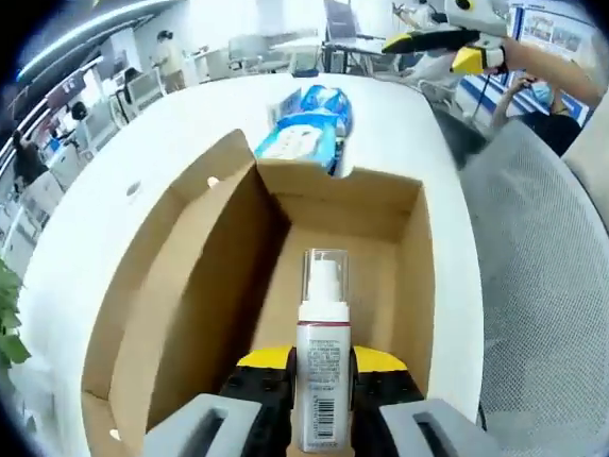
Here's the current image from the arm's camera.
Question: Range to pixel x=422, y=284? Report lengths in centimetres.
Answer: 13.7 centimetres.

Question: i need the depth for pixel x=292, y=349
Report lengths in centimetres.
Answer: 10.2 centimetres.

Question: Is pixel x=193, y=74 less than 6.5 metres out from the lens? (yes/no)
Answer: Yes.

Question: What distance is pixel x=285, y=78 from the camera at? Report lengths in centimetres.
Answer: 67.5 centimetres.

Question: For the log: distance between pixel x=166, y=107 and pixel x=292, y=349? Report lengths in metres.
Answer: 0.966 metres.

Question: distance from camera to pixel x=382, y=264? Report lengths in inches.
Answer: 8.7 inches.

